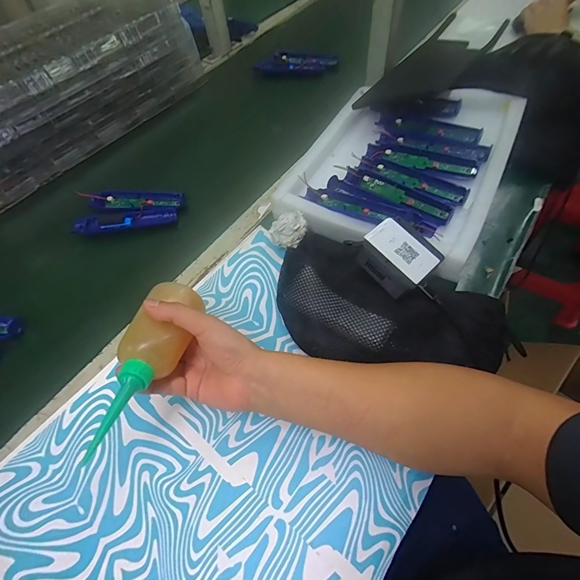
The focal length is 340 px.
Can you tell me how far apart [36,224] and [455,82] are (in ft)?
3.005

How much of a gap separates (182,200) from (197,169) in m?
0.562

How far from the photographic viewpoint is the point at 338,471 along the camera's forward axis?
1.122ft

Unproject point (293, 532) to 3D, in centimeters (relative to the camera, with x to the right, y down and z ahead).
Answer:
(0.3, 22.8, 31.9)

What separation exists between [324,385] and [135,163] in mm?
979

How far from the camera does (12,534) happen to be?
334 millimetres

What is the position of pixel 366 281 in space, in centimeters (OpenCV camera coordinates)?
(9.1, -1.1, 40.3)

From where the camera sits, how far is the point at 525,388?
0.299 m

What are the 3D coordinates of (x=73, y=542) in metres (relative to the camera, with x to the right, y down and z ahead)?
(-0.210, 0.245, 0.328)

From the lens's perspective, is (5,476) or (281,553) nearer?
(281,553)

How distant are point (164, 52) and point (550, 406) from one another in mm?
888

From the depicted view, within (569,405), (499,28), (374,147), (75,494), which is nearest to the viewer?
(569,405)

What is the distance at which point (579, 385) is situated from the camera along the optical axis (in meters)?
0.887

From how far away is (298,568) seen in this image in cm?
30.4

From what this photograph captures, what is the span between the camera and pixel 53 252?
732mm

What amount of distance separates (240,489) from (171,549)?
7.9 centimetres

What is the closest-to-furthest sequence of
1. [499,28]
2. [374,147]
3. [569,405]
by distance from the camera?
[569,405]
[374,147]
[499,28]

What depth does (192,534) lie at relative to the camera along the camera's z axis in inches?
12.81

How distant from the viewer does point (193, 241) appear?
1.178 metres

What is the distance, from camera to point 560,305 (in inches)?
45.36

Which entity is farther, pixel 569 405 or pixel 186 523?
pixel 186 523

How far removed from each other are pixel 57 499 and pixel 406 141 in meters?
0.667
